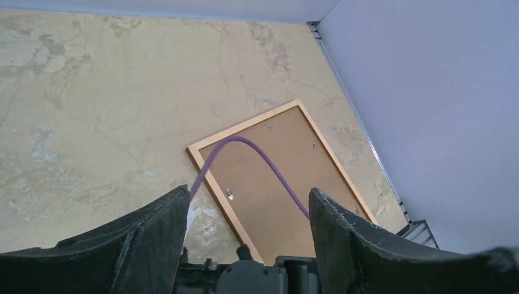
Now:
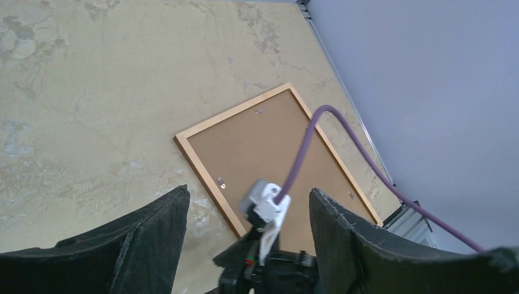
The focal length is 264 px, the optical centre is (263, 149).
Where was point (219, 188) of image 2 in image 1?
[227, 199]
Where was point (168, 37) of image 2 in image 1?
[184, 54]
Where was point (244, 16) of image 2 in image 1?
[257, 36]
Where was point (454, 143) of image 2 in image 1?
[461, 163]
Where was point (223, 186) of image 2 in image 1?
[231, 197]
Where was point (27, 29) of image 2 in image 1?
[59, 46]
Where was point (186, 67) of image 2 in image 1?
[200, 82]
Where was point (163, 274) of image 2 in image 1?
on the gripper
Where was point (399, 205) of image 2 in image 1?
[406, 223]
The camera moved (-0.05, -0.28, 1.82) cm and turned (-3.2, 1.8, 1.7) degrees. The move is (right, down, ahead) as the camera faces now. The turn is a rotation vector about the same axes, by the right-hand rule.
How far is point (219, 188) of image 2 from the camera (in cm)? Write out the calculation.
Same point in image 1: (227, 199)
Lens distortion: small
Without the rotation = (227, 199) rotated by (3.2, -1.8, -1.7) degrees = (220, 185)
Disparity in y = 185 - 188 = -3 px, too small to triangulate
Depth ≈ 49.9 cm
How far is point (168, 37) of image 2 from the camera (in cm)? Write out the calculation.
Same point in image 1: (184, 54)
Lens distortion: small
Without the rotation = (184, 54) rotated by (3.2, -1.8, -1.7) degrees = (170, 39)
Disparity in x = 170 - 168 = 2 px, too small to triangulate
Depth ≈ 56.3 cm
